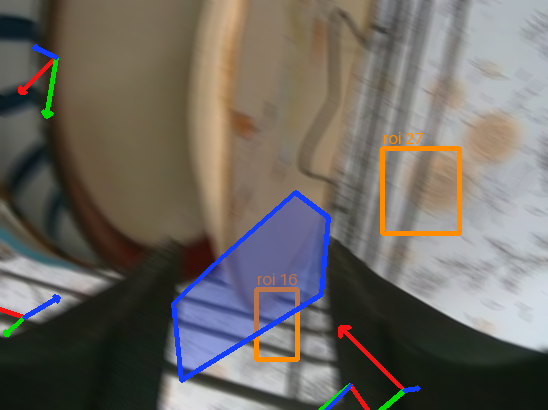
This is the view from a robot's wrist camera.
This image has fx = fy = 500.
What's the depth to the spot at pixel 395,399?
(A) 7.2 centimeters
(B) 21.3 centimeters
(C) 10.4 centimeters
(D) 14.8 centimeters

(A)

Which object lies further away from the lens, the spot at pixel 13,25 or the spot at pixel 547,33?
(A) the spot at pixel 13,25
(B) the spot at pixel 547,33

(B)

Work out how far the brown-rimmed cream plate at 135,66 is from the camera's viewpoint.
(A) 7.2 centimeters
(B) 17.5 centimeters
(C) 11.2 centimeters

(B)

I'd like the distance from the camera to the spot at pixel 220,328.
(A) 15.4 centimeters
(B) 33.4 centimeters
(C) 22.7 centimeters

(B)

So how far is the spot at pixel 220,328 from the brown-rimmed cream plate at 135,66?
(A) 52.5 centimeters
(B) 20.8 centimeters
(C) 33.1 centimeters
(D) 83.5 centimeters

(B)

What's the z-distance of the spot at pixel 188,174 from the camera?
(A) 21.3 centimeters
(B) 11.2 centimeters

(A)

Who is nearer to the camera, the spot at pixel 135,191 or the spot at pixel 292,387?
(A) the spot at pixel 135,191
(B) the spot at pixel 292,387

(A)

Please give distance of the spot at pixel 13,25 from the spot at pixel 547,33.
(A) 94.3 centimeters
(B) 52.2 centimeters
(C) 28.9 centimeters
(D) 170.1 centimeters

(C)

